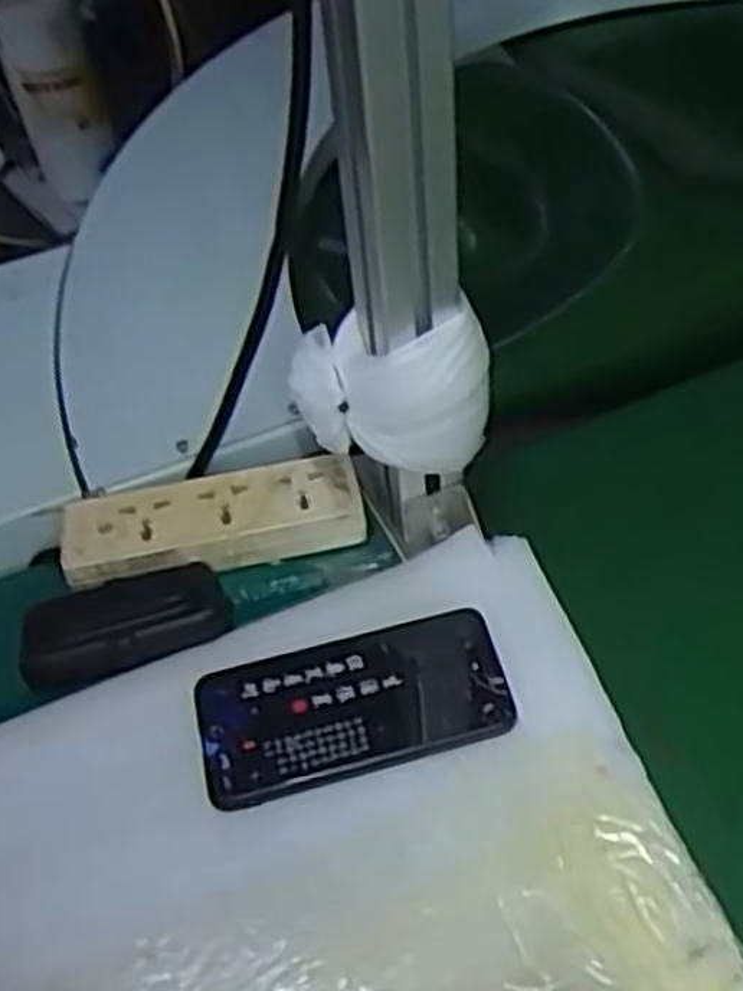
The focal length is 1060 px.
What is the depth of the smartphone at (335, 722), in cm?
54.6
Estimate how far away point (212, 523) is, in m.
0.610
